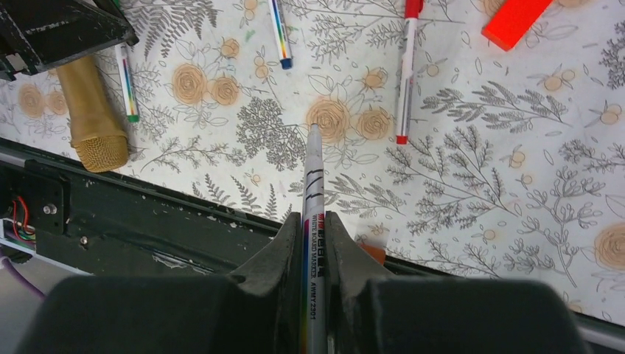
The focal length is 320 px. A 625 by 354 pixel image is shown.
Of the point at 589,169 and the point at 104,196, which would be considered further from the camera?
the point at 104,196

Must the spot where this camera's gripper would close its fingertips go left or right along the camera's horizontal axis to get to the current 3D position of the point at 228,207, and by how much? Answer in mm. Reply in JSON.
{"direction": "left", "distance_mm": 91}

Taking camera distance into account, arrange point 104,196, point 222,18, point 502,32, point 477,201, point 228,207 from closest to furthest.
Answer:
point 502,32 → point 477,201 → point 222,18 → point 228,207 → point 104,196

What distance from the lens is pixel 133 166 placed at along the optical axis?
1.160 ft

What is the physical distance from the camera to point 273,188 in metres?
0.317

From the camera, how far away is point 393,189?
0.288 metres

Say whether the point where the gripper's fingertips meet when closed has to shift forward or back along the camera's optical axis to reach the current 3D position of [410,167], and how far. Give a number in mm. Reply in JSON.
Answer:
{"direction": "forward", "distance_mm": 132}

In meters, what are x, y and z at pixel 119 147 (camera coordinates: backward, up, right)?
(-0.324, 0.034, -0.201)

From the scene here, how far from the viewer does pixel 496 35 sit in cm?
23.8

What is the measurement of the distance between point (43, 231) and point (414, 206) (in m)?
0.451

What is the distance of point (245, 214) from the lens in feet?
1.086

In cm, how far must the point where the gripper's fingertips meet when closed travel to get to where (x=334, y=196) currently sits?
15.5

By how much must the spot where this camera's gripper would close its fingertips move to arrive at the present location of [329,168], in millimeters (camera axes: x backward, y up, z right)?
(-150, 30, 14)

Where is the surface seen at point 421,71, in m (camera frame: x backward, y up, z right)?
(-0.264, 0.090, 0.088)

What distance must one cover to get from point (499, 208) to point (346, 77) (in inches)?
6.79

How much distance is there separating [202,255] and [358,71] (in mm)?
252

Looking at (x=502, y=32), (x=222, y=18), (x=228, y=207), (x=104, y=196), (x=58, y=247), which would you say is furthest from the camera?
(x=58, y=247)

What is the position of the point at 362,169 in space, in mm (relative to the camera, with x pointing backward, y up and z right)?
(-292, 10, 43)

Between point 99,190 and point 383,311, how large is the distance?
0.427 metres

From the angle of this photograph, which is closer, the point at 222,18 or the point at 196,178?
the point at 222,18

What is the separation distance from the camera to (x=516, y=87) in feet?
0.818

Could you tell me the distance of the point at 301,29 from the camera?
282 millimetres

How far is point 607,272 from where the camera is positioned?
257mm

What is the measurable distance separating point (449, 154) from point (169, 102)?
0.278 metres

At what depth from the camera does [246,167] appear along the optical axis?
320 mm

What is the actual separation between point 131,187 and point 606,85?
0.451 meters

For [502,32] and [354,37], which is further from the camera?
[354,37]
